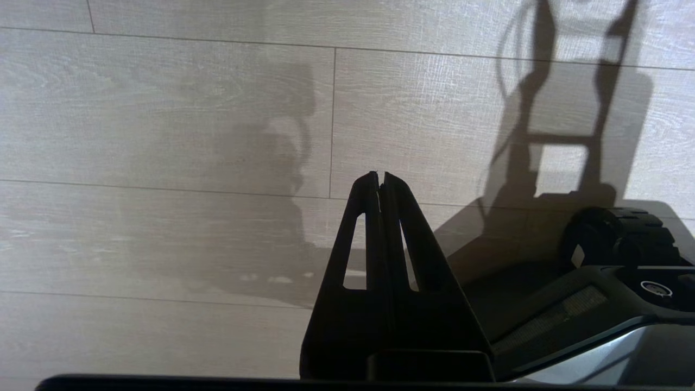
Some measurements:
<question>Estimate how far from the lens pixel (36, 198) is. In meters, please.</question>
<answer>Approx. 0.521 m</answer>
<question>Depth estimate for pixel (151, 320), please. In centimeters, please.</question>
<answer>Approx. 60.6 cm</answer>
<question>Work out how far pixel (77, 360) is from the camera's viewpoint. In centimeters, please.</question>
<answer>Approx. 64.9 cm</answer>
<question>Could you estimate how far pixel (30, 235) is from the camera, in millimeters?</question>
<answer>Approx. 546 mm</answer>
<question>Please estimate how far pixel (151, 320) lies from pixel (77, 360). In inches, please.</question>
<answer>Approx. 7.5 in</answer>
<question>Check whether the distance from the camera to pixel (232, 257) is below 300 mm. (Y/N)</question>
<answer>N</answer>
